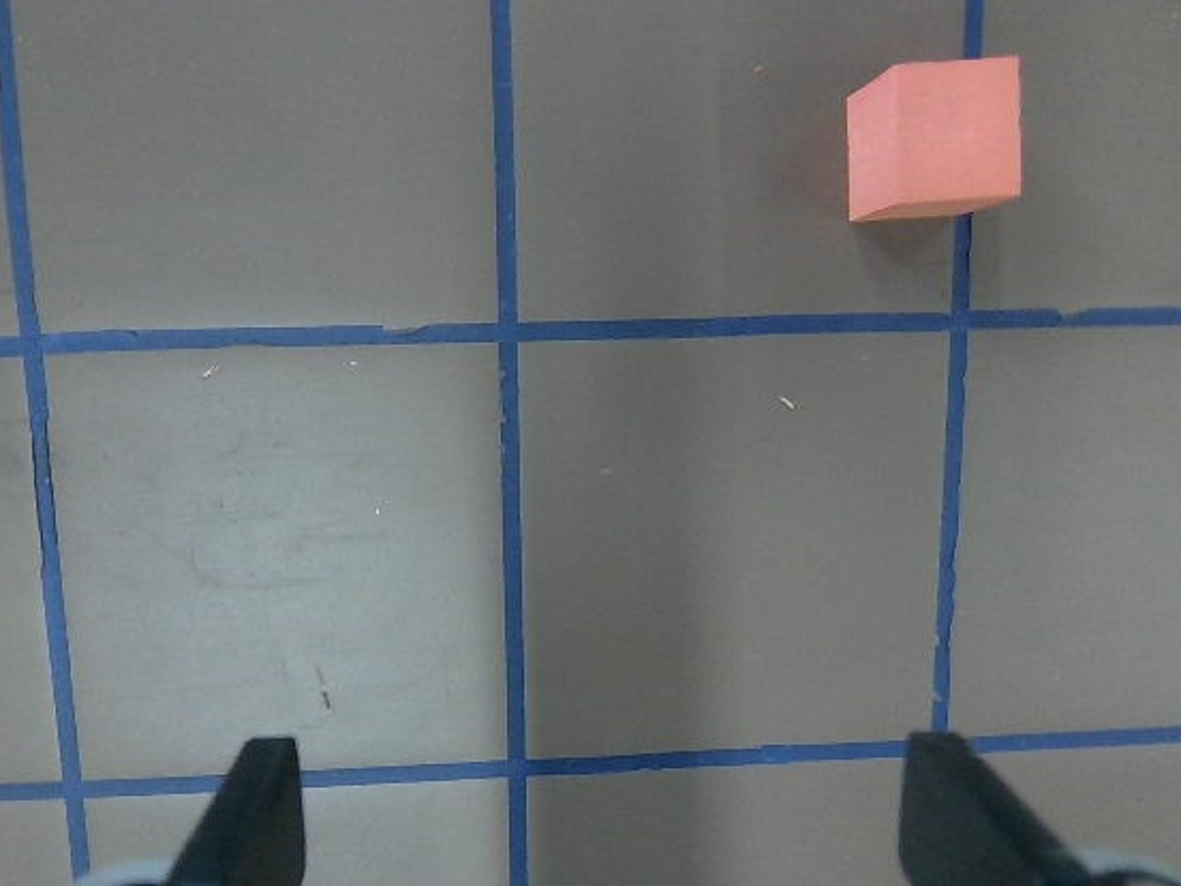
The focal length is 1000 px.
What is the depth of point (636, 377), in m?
0.52
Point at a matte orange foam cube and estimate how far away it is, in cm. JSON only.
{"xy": [936, 123], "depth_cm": 45.2}
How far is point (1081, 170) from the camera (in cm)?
52.0
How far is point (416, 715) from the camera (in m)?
0.55
